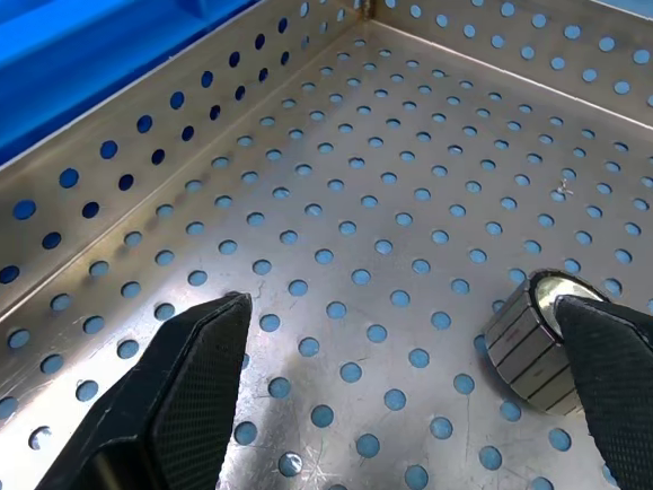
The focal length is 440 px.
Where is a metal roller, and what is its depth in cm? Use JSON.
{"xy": [523, 338], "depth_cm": 11.8}
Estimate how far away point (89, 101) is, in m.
0.131
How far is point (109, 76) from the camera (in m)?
0.133
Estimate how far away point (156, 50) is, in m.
0.143
